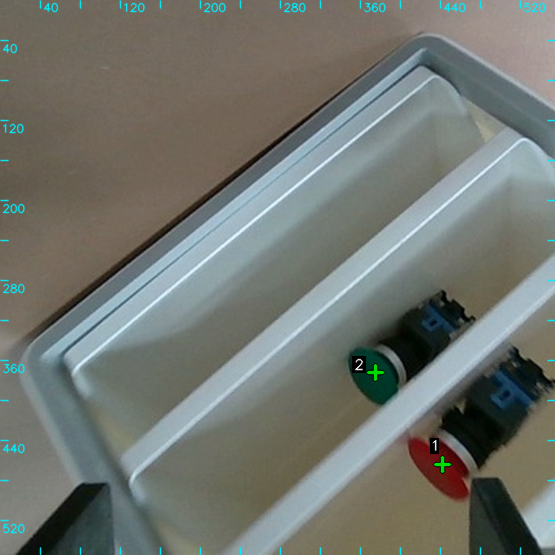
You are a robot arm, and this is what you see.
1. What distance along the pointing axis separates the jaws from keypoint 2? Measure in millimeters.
181
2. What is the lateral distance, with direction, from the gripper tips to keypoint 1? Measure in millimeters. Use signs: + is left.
-65
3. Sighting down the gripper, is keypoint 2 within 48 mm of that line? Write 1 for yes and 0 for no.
1
